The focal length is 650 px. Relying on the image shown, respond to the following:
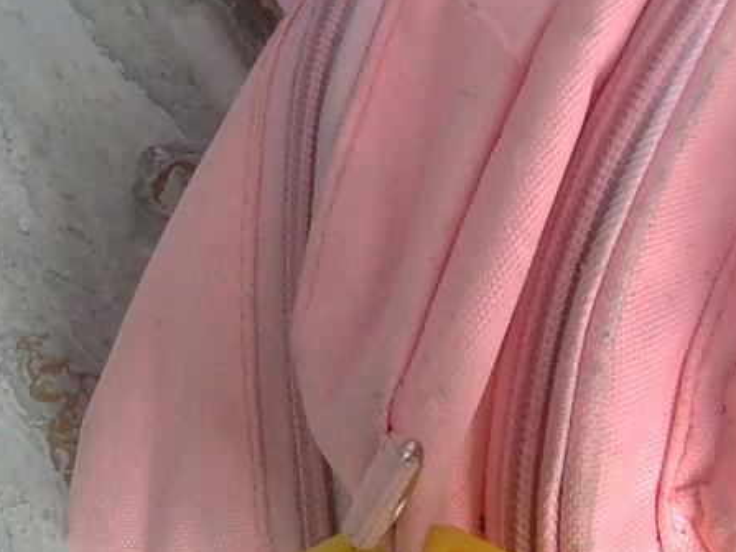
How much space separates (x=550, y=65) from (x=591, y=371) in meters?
0.04

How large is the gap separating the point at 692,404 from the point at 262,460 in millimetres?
70

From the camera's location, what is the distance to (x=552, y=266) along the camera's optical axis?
89 millimetres

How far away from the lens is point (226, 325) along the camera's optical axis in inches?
4.46

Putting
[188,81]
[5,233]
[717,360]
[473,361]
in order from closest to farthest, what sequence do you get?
[473,361]
[717,360]
[5,233]
[188,81]

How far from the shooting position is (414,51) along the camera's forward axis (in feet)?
0.32

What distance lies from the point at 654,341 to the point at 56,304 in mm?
142

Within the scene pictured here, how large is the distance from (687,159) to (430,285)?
4.4 centimetres

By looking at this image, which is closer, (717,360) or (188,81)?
(717,360)

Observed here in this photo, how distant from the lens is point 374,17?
101 mm

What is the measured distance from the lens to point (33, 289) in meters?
0.16

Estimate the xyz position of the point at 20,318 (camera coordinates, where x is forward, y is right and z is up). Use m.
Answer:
(0.162, -0.086, -0.011)

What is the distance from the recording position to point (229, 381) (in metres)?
0.11

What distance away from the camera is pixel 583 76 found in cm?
8.5

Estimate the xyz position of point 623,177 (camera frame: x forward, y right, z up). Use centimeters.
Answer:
(8.9, 3.5, 1.4)

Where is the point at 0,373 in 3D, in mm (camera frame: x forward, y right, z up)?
(160, -90, -24)

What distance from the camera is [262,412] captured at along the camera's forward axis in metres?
0.11

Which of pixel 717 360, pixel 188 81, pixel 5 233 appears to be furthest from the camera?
pixel 188 81

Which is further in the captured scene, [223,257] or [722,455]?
[223,257]

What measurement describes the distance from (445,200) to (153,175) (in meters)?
0.12

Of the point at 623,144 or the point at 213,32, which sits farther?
the point at 213,32

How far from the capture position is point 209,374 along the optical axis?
0.375 ft

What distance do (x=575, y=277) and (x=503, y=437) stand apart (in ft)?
0.08
